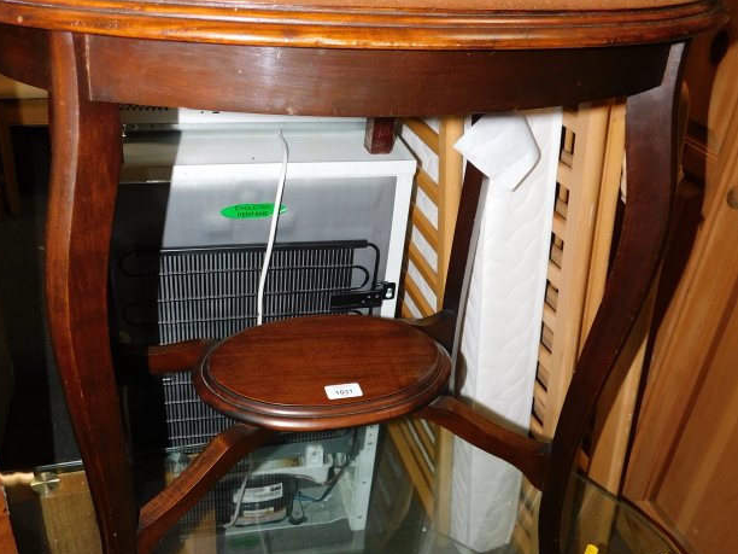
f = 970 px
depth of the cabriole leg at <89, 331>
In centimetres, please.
101.7 cm
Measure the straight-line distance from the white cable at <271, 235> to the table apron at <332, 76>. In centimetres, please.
60.8 cm
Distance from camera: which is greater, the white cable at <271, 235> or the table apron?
The white cable
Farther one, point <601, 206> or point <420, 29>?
Point <601, 206>
